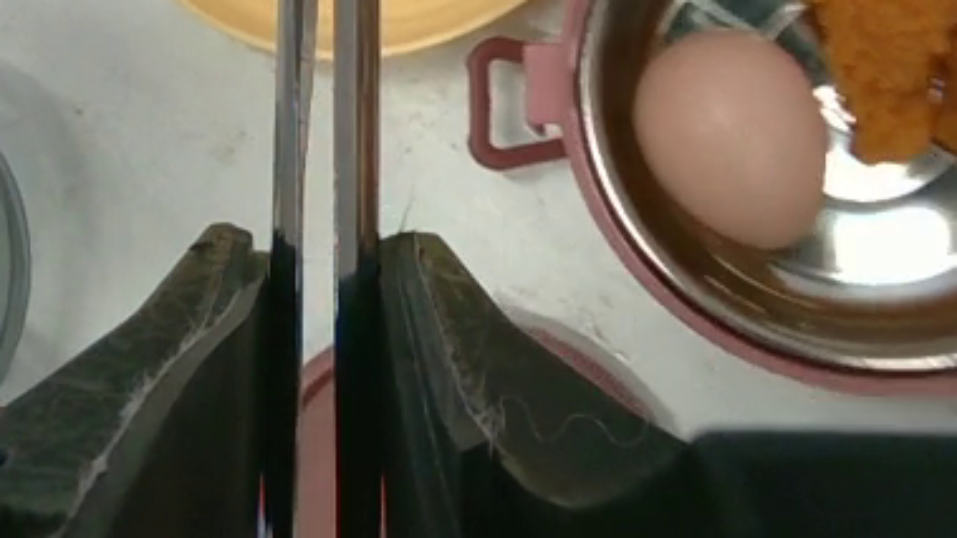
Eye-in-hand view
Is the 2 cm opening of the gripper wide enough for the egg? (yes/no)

No.

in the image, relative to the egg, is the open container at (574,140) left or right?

Left.

